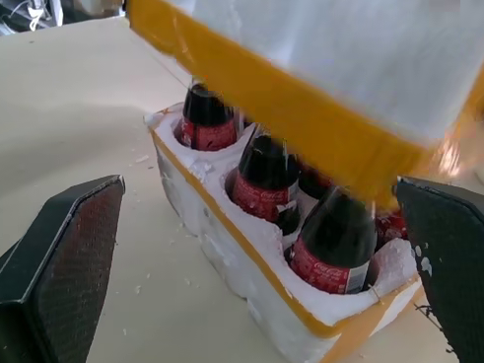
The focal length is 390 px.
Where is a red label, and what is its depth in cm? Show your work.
Pixel: (336, 280)
Endpoints: (293, 258), (363, 283)
Size in the image = sqrt((363 - 293)**2 + (283 - 258)**2) = 74 px
True size ~ 4.6 cm
Distance = focal length * true size / size in the image = 390 * 4.6 / 74 = 24.2 cm
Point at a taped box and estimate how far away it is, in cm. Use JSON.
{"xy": [316, 327], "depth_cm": 22.9}
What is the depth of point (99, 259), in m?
0.082
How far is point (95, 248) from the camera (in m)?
0.080
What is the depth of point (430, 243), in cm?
8.4
